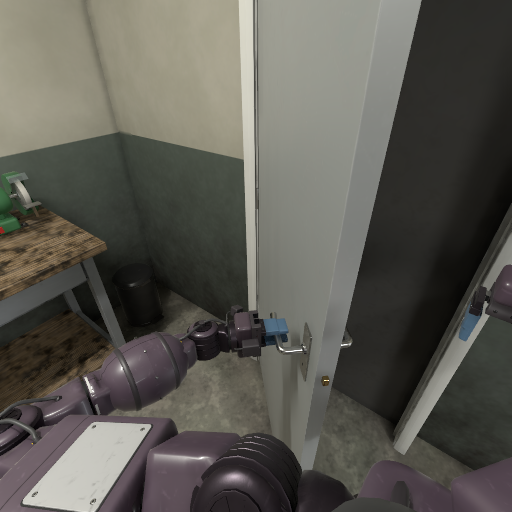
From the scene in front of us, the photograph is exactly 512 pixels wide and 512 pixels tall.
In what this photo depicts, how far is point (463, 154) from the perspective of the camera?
32.39 inches

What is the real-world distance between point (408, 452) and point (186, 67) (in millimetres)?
1981

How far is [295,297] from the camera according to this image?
2.331 ft

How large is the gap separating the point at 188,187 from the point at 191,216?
0.585 ft

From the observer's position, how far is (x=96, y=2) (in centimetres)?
139.8

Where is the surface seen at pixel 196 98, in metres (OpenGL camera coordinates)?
(-0.259, 0.685, -1.304)

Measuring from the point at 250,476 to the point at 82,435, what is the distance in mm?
229

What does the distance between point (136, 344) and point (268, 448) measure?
13.21 inches

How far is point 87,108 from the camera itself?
5.259 feet

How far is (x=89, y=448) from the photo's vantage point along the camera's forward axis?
34.8 cm

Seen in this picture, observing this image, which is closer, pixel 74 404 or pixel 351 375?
pixel 74 404

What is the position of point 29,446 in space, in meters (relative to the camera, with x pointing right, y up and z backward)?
(-0.300, -0.252, -0.397)

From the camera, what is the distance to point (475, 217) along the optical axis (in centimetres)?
87.5

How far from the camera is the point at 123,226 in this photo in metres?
2.016

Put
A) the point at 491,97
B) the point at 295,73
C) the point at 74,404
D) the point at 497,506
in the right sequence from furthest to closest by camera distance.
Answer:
1. the point at 491,97
2. the point at 295,73
3. the point at 74,404
4. the point at 497,506

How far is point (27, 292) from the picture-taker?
3.649ft

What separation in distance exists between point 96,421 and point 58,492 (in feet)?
0.311

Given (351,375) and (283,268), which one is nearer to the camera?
(283,268)

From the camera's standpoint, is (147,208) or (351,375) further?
(147,208)

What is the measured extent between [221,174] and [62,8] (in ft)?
3.437

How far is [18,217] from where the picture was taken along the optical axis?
1409mm

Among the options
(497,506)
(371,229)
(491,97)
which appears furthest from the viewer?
(371,229)

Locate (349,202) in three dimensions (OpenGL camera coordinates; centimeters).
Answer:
(12.0, 6.8, -38.4)
